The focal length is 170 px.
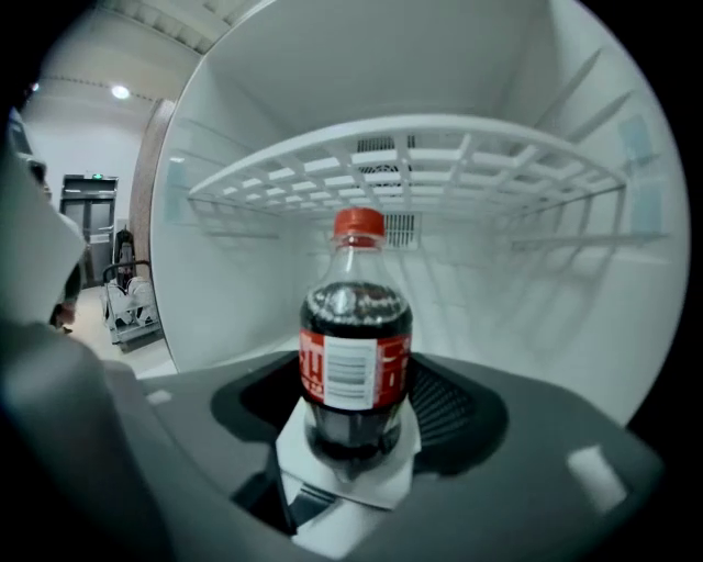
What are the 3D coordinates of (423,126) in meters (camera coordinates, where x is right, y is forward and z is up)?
(0.030, 0.053, 0.063)

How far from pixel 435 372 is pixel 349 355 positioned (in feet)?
0.12

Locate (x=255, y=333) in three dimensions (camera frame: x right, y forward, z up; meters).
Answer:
(-0.151, 0.227, -0.090)

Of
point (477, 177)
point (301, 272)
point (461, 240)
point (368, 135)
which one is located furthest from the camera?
point (301, 272)

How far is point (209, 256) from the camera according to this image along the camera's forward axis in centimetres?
16.2

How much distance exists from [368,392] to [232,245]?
22.7 centimetres

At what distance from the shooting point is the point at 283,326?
0.28 m

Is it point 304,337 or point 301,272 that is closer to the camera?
point 304,337

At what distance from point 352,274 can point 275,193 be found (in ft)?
0.45

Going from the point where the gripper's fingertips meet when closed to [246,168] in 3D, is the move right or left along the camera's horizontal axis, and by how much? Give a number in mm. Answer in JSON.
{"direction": "left", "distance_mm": 66}

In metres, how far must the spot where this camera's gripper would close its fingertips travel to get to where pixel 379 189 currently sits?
0.14

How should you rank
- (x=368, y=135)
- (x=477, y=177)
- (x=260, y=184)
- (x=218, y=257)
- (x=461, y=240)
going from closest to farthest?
(x=368, y=135) → (x=477, y=177) → (x=260, y=184) → (x=218, y=257) → (x=461, y=240)

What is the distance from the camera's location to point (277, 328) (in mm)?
268

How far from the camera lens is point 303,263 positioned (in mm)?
287

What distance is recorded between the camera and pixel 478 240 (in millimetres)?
190

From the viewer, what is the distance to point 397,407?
0.07 m

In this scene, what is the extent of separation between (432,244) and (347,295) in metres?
0.19

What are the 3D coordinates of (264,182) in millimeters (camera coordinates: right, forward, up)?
(-74, 118, 77)

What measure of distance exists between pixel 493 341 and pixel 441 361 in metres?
0.21

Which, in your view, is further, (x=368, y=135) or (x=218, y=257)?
(x=218, y=257)

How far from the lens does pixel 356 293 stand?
0.07 metres

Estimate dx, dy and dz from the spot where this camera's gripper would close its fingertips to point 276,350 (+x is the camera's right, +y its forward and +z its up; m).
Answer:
(-0.103, 0.108, -0.056)

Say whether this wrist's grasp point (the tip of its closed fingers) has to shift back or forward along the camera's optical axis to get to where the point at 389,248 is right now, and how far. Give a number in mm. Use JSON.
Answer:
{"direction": "forward", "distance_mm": 128}

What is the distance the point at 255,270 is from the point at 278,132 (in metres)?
0.24

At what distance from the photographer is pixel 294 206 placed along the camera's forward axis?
0.21 meters

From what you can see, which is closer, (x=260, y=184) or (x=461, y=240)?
(x=260, y=184)

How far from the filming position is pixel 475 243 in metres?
0.19
